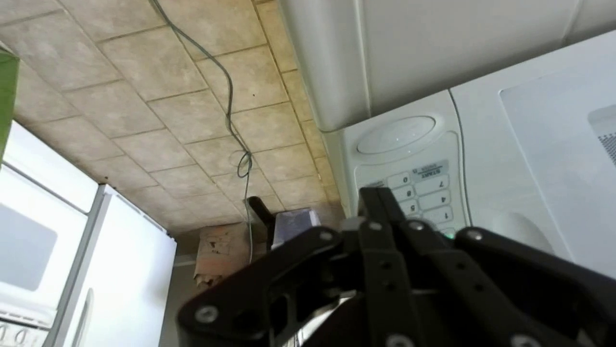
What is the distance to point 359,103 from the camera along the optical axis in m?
0.315

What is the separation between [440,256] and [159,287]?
8.773ft

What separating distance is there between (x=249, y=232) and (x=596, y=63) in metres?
2.438

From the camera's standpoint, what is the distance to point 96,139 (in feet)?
5.844

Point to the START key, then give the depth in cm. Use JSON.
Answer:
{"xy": [429, 171], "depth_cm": 25.6}

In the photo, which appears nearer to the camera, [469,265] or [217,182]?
[469,265]

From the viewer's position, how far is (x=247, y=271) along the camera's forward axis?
0.332ft

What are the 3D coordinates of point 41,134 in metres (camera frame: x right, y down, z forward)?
(-1.320, -0.200, 1.735)

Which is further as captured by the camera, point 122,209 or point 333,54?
point 122,209

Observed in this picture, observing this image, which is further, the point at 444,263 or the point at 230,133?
the point at 230,133

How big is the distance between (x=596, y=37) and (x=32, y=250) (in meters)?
2.024

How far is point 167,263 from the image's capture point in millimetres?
2590

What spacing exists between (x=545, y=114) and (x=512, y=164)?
0.149 ft

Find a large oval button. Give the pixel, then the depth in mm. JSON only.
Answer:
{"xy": [397, 134], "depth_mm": 280}

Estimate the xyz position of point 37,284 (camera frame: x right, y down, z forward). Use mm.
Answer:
(-1227, 493, 1590)

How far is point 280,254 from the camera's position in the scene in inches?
4.32

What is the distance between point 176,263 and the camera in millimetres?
2854

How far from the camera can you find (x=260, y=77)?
4.891 feet

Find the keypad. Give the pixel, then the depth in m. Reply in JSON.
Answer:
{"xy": [433, 192], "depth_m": 0.248}

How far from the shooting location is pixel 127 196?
7.400 feet
